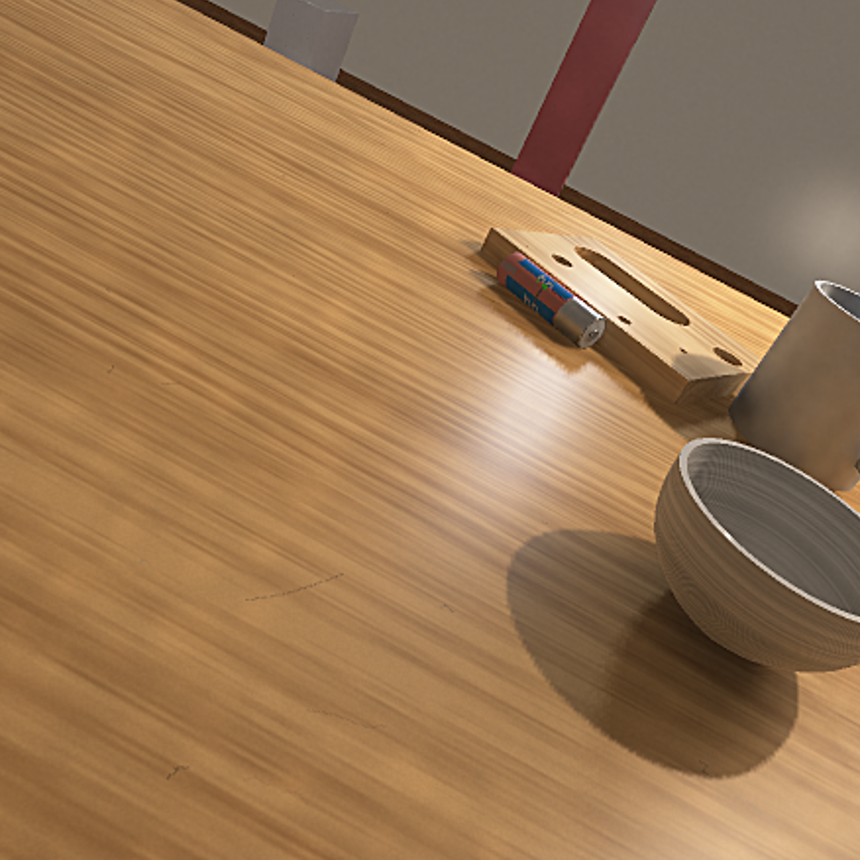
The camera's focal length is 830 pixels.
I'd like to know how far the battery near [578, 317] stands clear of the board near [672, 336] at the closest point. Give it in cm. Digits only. 0.8
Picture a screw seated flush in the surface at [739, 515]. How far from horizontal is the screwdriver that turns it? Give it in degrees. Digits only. 28
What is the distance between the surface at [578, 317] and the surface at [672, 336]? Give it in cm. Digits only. 7.3
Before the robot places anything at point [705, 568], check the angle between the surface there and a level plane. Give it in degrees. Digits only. 80
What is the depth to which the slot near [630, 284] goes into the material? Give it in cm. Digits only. 1.0
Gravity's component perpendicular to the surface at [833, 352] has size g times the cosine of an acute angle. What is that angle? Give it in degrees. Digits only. 90
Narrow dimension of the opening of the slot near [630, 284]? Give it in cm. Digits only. 3.5
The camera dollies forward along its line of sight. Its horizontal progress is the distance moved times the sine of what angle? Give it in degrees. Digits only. 60
